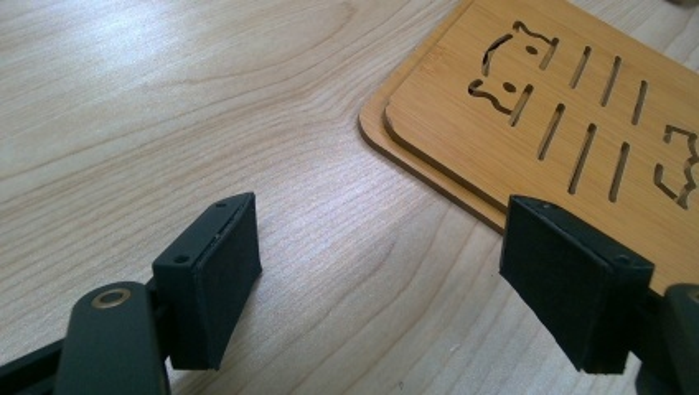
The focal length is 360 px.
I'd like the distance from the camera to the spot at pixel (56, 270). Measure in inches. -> 3.7 inches.
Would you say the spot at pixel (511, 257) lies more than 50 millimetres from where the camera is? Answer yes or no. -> Yes.
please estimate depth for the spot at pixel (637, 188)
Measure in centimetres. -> 13.5 centimetres.
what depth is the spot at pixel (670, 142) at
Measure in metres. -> 0.150 metres.
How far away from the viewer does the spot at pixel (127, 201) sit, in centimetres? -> 10.5 centimetres.
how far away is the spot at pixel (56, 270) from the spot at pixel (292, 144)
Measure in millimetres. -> 75 millimetres.
